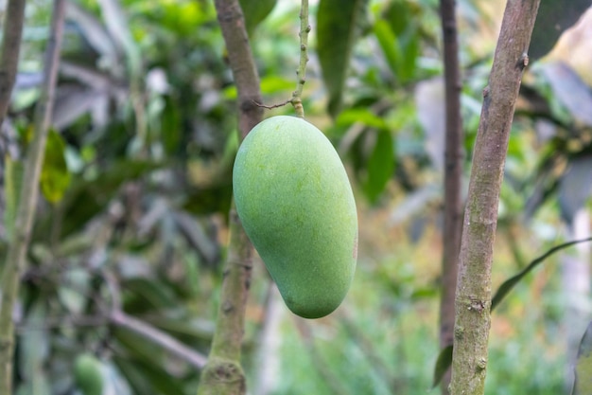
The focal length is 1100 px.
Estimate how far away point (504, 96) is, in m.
0.682
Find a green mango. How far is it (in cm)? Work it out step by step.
Location: (297, 212)
Endpoints: (270, 117), (325, 314)
Apparent span = √((325 - 270)² + (314 - 117)²) = 205 px
True span ≈ 13.2 cm
Distance = focal length × true span / apparent span = 1100 × 13.2 / 205 = 70.8 cm
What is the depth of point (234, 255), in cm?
82.1
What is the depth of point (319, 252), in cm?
71.1
